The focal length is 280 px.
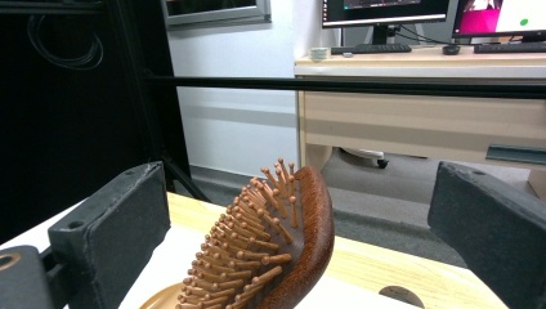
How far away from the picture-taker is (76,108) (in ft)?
4.06

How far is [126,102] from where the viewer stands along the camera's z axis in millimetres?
1406

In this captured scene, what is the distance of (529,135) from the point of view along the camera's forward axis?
1.03 metres

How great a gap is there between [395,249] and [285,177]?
1.23 m

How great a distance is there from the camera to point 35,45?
1074mm

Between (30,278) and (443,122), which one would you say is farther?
(443,122)

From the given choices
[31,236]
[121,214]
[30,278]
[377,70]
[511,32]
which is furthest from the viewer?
[511,32]

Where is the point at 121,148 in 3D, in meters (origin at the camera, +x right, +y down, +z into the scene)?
(-0.774, -0.028, 1.434)

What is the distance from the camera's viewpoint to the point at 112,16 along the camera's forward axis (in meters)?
1.21

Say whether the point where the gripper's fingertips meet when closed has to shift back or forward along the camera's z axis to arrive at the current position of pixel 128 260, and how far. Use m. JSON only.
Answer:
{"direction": "back", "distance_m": 0.039}

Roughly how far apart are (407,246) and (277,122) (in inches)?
32.50

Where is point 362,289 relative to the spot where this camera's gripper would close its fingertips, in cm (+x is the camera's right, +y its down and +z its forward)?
(9.4, 14.7, 20.5)

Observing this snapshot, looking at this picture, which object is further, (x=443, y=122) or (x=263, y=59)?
(x=263, y=59)

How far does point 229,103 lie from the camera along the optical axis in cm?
152.1

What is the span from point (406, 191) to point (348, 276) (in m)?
1.38

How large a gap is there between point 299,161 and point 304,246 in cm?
138.2

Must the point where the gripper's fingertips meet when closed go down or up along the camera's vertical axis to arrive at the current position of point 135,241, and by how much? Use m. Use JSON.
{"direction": "down", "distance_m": 0.017}

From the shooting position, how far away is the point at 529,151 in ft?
3.44

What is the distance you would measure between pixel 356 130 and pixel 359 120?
0.06 m

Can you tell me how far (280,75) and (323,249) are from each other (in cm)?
127.7

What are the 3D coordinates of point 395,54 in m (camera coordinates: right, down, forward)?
(0.559, -0.450, 1.258)

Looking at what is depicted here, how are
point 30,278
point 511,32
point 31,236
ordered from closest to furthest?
point 30,278
point 31,236
point 511,32

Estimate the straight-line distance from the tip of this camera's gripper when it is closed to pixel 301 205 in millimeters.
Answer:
30

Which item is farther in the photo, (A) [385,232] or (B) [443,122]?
(A) [385,232]

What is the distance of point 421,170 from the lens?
5.734 ft

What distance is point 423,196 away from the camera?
150.6 cm

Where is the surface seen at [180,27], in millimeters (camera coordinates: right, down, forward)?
(-475, -660, 1451)
